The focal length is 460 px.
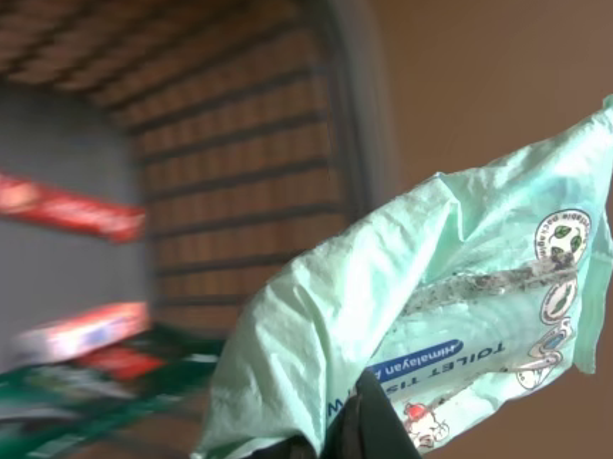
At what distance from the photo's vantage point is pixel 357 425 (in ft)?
0.24

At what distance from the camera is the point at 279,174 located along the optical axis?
1.217ft

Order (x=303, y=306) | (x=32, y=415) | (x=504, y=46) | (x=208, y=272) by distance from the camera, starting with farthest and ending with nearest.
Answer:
1. (x=504, y=46)
2. (x=208, y=272)
3. (x=32, y=415)
4. (x=303, y=306)

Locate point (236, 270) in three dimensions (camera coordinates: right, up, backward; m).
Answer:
(-0.059, -0.035, -0.398)

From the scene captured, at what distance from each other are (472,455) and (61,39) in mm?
619

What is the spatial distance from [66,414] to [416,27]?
539 mm

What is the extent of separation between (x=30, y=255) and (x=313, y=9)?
28.3 cm

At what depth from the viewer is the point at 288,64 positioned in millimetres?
350

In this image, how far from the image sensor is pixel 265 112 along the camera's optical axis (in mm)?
369

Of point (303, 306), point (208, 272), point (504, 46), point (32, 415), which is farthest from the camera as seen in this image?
point (504, 46)

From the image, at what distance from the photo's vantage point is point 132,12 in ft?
1.00

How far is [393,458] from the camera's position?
0.196 ft

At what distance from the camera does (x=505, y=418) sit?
0.55 m

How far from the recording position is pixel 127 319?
37.0cm

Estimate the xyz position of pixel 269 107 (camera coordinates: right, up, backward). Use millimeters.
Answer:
(-29, 96, -367)

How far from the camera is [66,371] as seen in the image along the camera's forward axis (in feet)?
1.05

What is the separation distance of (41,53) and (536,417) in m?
0.61

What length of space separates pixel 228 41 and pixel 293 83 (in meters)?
0.06

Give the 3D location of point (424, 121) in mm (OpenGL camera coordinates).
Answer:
(148, 135, -571)

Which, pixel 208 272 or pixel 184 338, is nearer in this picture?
pixel 184 338

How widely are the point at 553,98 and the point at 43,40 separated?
480mm

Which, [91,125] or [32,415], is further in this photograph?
[91,125]

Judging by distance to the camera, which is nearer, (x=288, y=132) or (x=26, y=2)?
(x=26, y=2)
